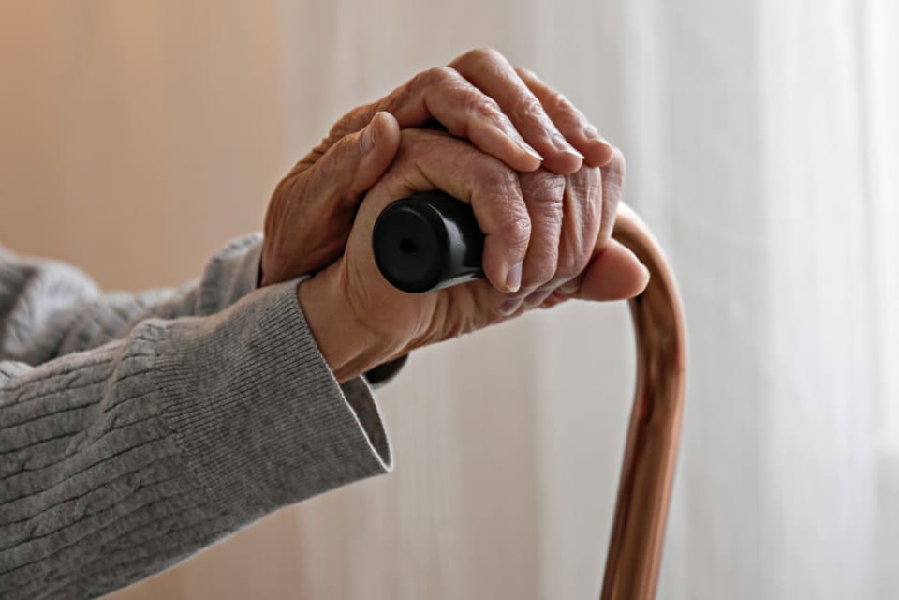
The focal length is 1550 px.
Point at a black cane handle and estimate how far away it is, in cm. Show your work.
Position in the image: (428, 243)
Edge pixels: (372, 241), (483, 244)
Apparent size = √((483 - 372)² + (244 - 241)²) = 111 px
Real size ≈ 4.2 cm
Depth = focal length × real size / apparent size = 1550 × 4.2 / 111 = 58.6 cm
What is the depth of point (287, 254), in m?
0.72
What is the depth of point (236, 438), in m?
0.70
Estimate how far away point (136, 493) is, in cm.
71.5
